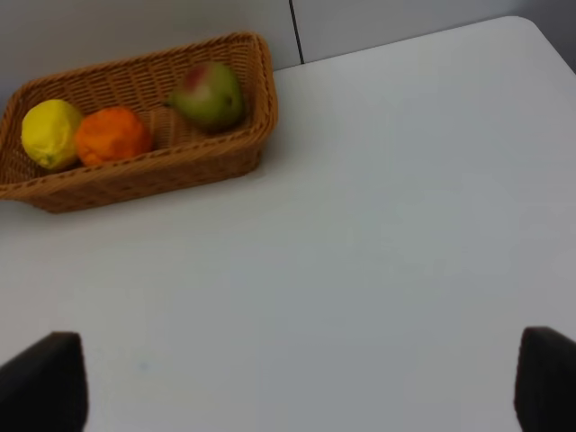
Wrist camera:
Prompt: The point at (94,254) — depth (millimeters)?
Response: About 526 mm

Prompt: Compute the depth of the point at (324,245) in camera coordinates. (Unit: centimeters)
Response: About 47.6 cm

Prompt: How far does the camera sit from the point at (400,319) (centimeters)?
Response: About 41.4 cm

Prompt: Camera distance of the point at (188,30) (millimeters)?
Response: About 615 mm

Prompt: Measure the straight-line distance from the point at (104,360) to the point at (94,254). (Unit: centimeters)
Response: About 12.1 cm

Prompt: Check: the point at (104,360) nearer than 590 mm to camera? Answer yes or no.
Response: Yes

